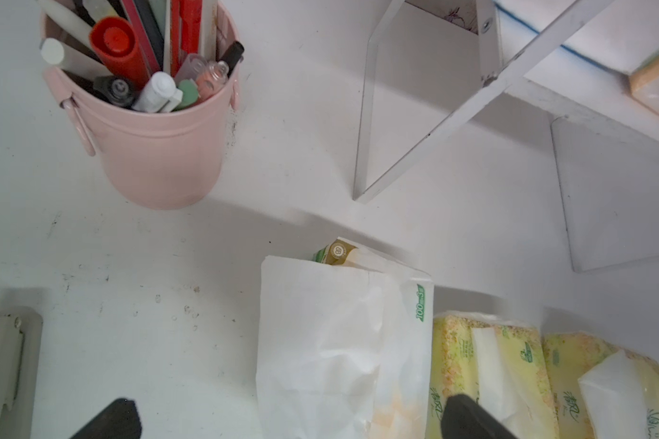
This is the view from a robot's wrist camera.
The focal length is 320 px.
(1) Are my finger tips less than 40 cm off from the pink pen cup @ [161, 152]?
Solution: yes
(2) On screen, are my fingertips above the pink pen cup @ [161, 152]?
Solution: No.
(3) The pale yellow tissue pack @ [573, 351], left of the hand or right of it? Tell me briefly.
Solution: Right.
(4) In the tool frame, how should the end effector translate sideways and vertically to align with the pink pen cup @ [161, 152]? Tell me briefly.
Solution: Shift 7.4 cm to the left and 4.3 cm up.
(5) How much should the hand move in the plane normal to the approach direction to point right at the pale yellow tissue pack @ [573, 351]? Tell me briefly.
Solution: Move 25.6 cm to the right and 13.7 cm down.
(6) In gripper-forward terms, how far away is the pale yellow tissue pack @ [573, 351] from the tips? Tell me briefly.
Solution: Close to 15.2 cm.
